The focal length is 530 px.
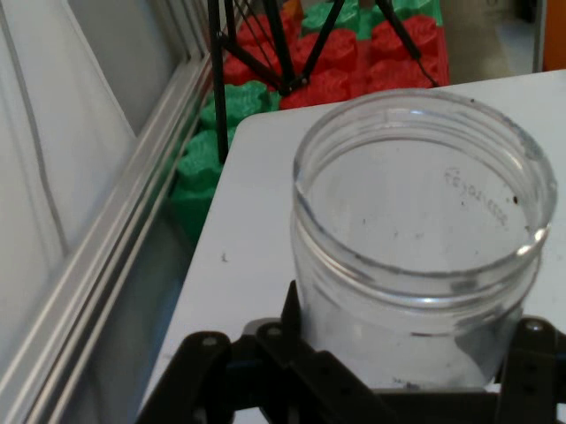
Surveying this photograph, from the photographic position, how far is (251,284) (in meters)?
0.559

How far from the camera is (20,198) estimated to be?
63.7cm

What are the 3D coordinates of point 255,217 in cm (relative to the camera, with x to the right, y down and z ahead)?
(-3.3, 0.6, 63.8)

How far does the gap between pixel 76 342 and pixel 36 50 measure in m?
0.371

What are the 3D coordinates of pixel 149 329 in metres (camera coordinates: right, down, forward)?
(-0.217, 0.192, 0.879)

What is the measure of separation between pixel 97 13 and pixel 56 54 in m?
0.142

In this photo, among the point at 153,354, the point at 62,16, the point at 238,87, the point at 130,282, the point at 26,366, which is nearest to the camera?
the point at 26,366

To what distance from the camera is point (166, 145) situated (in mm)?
859

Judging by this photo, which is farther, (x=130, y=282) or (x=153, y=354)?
(x=153, y=354)

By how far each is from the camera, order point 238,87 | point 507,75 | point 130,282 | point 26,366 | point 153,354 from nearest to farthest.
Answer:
point 26,366 → point 130,282 → point 153,354 → point 238,87 → point 507,75

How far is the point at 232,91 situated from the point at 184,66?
0.126 metres

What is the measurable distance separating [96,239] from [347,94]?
47.5 cm

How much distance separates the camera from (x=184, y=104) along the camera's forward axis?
940mm

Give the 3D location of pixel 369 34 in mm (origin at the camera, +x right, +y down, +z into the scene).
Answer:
(178, -369, 1113)

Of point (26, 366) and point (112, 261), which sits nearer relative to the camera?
point (26, 366)

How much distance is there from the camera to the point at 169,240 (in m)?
0.951

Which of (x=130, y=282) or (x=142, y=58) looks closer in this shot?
(x=130, y=282)

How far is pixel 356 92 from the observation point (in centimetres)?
91.5

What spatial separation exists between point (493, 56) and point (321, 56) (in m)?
1.085

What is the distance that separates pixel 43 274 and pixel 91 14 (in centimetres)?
40.1

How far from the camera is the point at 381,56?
984 mm

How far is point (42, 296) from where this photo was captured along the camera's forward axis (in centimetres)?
64.9

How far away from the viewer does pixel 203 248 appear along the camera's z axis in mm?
618
